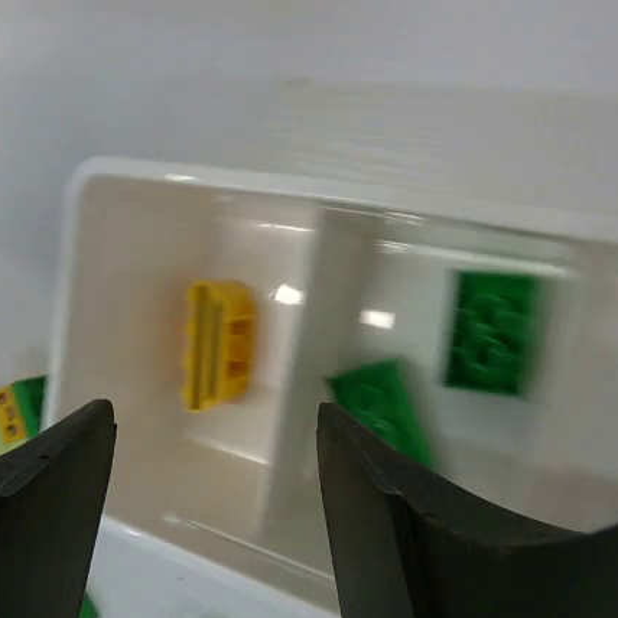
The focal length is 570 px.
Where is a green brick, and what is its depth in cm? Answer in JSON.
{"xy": [493, 325], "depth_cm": 21.8}
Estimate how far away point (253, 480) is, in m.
0.284
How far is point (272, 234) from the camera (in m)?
0.282
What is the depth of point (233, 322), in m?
0.265
